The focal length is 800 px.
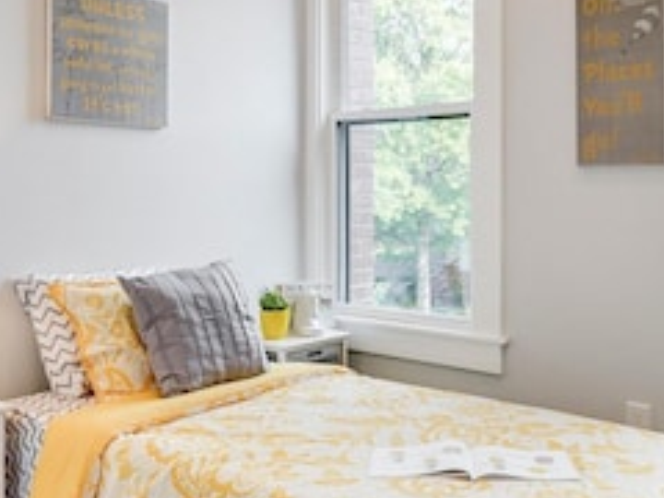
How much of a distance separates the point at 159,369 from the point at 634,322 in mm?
1553

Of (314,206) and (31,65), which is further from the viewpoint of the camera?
(314,206)

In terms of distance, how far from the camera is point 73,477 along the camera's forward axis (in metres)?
2.16

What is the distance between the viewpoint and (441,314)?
3302mm

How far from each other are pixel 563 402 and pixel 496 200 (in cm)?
77

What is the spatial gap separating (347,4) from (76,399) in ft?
6.72

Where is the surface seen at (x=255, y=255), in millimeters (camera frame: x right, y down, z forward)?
(-314, 19, 3461)

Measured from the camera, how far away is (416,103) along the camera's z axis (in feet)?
10.9

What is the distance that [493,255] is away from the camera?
3.01 metres

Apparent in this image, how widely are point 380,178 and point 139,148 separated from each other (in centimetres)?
106

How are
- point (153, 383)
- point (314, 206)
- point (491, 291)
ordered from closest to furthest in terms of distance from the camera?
1. point (153, 383)
2. point (491, 291)
3. point (314, 206)

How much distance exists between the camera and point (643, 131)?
2.59m

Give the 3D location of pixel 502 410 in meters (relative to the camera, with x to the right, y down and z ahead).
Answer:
(0.49, 0.46, 2.32)

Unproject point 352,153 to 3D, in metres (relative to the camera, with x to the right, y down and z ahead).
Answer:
(0.10, -0.44, 3.60)

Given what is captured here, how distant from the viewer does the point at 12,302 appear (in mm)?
2688

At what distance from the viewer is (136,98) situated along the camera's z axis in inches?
117

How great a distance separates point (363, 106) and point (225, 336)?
54.3 inches

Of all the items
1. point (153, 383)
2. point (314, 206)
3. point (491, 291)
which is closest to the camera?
point (153, 383)

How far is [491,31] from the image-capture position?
9.72ft

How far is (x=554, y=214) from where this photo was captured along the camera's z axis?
2.85 m

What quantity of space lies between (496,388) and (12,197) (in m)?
1.84

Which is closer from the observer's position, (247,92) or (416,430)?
(416,430)
